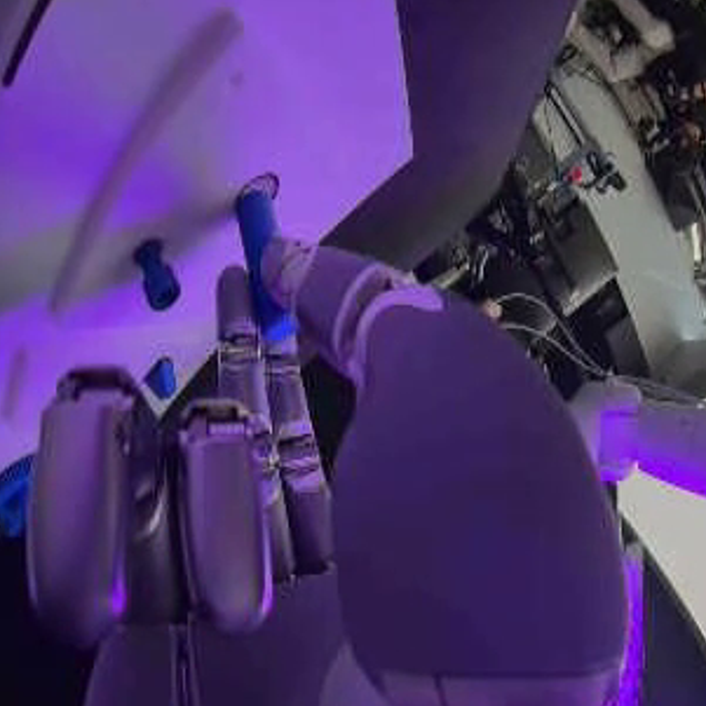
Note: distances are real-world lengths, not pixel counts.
Query: How far are point (486, 125) and point (163, 277) from each other?
Result: about 11.1 inches
Query: How far is it from point (493, 148) over to point (580, 282)?
Result: about 48.5 inches
Query: How far does point (111, 306) lie from the point of view of this shot?
Result: about 4.4 inches
Query: Point (388, 240) — depth?
Result: about 13.7 inches
Query: At what distance from the camera does point (486, 125) appear?
Result: about 9.9 inches
Query: What depth would a depth sensor at the camera report for point (163, 277)?
Result: about 4.0 inches
Query: distance point (388, 240) and point (94, 334)
Result: about 11.6 inches
